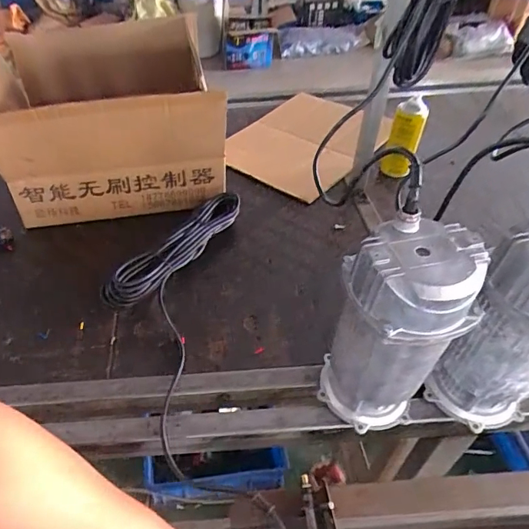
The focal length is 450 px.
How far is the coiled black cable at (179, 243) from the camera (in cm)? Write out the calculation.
Edge pixels: (105, 302), (240, 201)
Physical size ≈ 32.2 cm
Apparent size = √((240 - 105)² + (302 - 201)²) = 169 px
Depth = focal length × physical size / apparent size = 450 × 32.2 / 169 = 85.7 cm
